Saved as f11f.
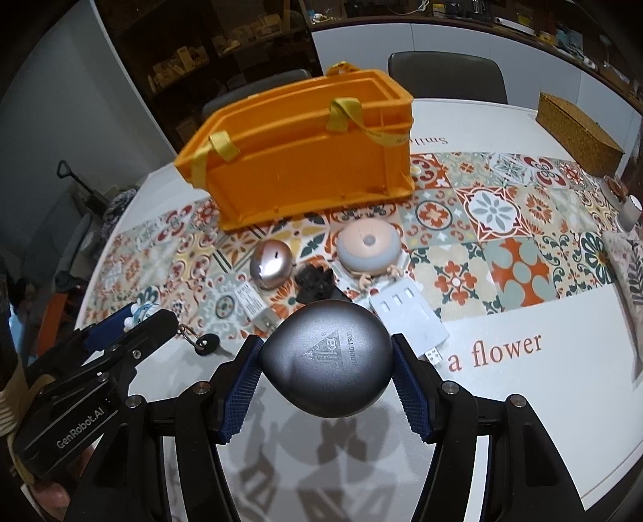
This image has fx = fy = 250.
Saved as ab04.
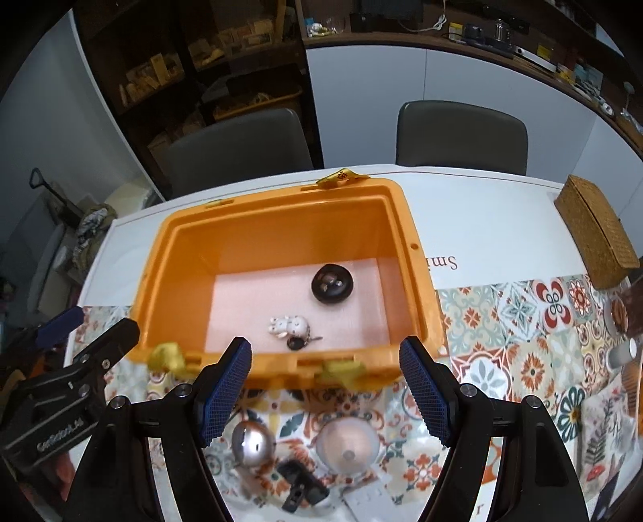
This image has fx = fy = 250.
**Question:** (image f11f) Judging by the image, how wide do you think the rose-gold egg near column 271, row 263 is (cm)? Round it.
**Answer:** 5 cm.

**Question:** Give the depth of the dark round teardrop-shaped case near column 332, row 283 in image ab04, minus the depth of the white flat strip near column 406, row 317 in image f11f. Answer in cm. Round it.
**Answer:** 9 cm.

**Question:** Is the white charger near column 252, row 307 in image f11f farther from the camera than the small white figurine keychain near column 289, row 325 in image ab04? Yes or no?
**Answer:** No.

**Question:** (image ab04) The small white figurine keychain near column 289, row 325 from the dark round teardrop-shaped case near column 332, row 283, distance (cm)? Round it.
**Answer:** 8 cm.

